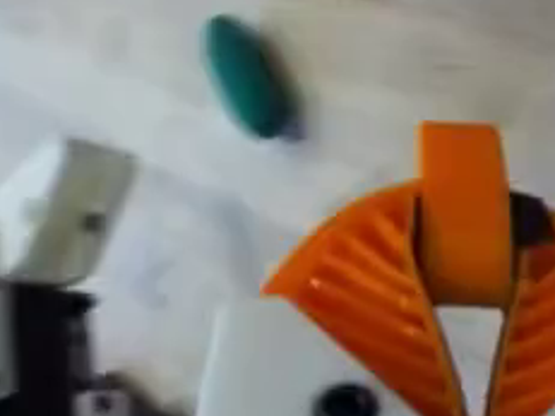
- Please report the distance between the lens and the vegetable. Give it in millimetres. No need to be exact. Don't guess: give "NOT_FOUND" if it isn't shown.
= 507
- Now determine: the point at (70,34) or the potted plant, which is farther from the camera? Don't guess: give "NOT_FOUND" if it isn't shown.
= NOT_FOUND
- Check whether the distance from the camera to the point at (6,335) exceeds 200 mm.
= yes
